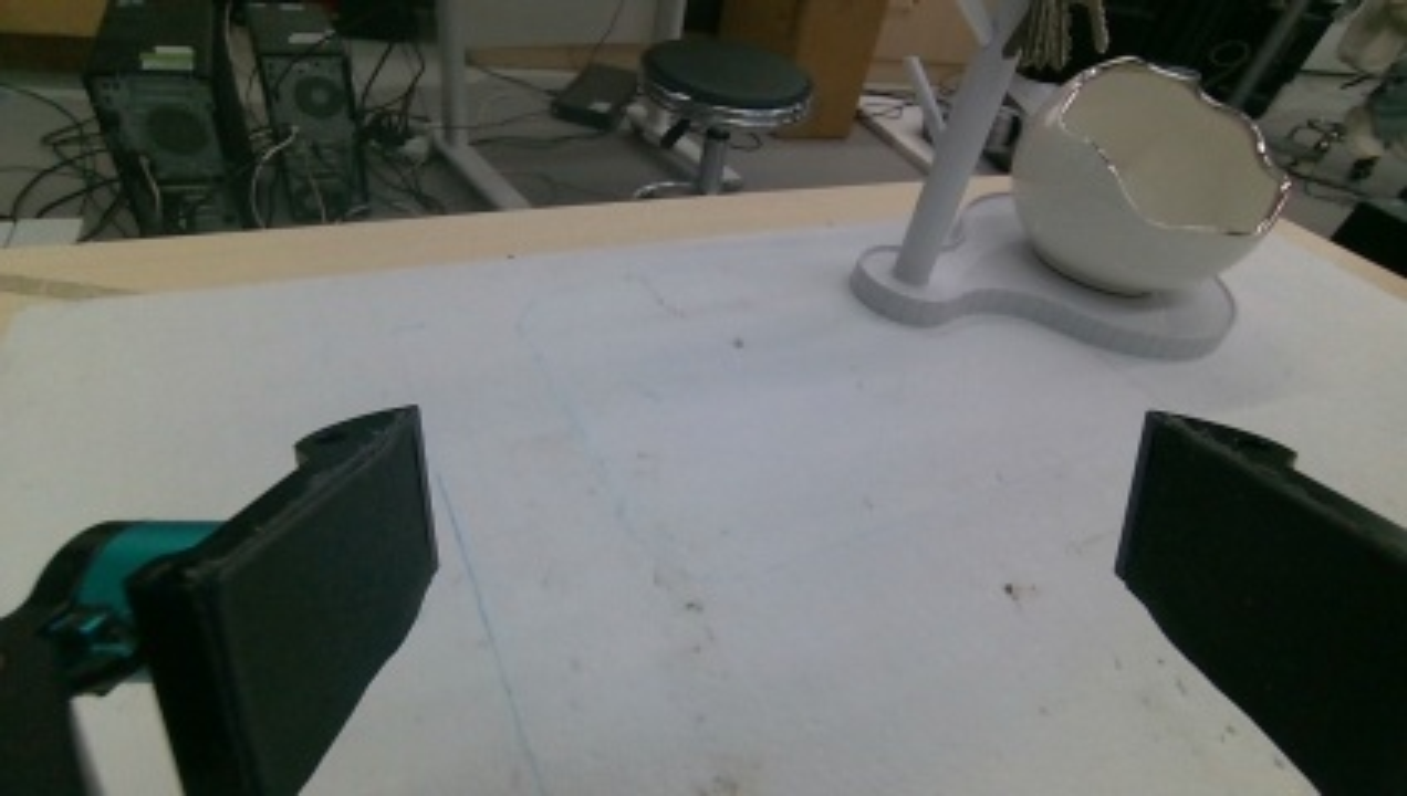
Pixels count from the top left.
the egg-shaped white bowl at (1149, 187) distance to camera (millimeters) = 435
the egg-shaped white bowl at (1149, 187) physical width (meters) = 0.125
